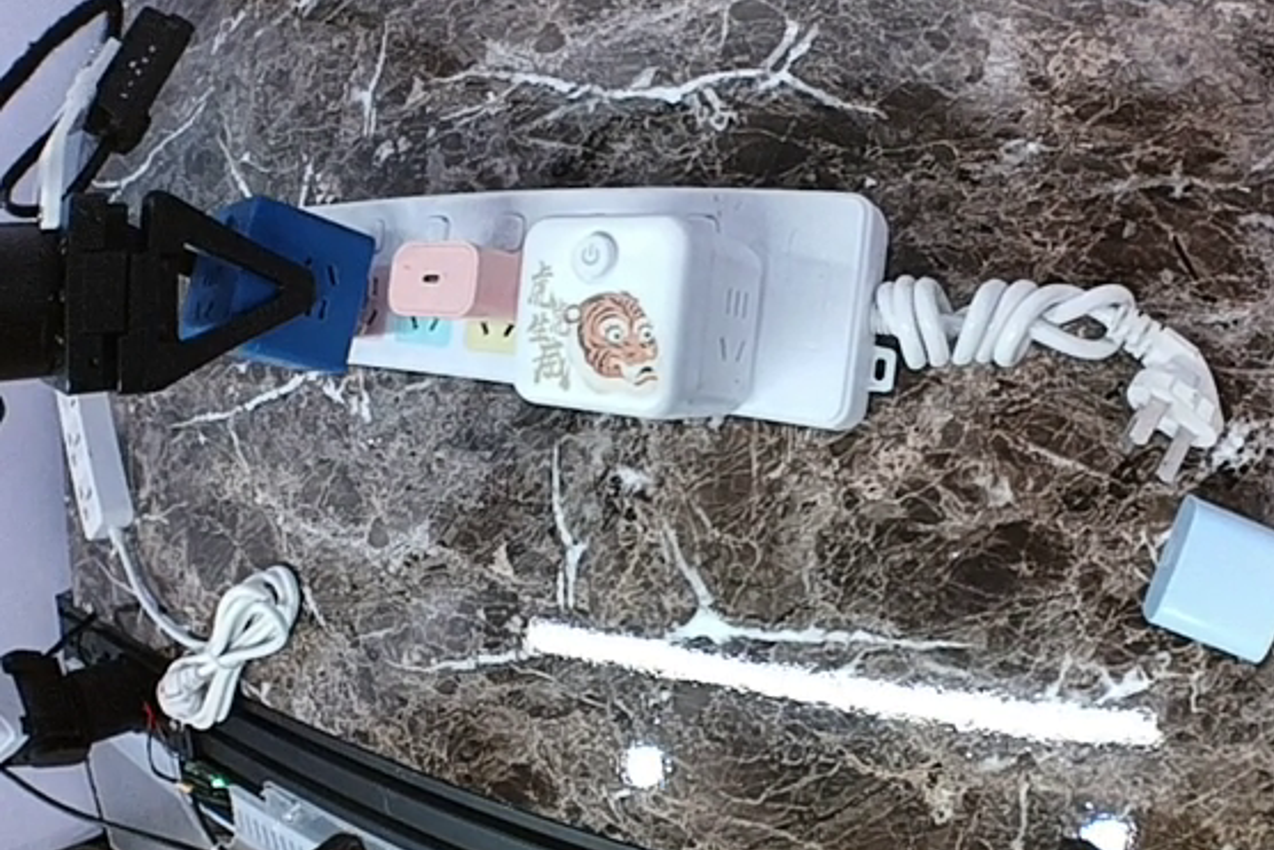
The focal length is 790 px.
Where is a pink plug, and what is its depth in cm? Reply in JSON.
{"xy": [441, 278], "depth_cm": 25.8}
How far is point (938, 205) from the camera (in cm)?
25.7
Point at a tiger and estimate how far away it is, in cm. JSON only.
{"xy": [612, 328], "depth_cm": 21.2}
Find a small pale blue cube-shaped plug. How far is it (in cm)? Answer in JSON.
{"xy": [1224, 585], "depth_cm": 20.6}
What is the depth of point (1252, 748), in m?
0.226
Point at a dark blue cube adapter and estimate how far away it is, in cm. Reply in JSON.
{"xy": [312, 344], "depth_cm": 28.4}
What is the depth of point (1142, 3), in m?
0.215
